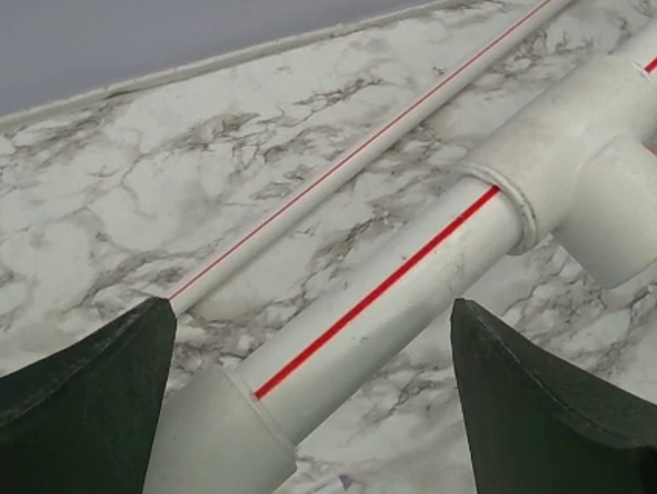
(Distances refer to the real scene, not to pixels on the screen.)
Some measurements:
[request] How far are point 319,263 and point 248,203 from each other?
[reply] 0.096m.
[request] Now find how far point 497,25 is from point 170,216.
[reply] 0.438m.
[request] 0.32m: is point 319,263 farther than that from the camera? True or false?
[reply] True.
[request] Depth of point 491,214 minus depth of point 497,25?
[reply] -0.534m.
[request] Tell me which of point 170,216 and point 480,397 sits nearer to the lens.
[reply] Point 480,397.
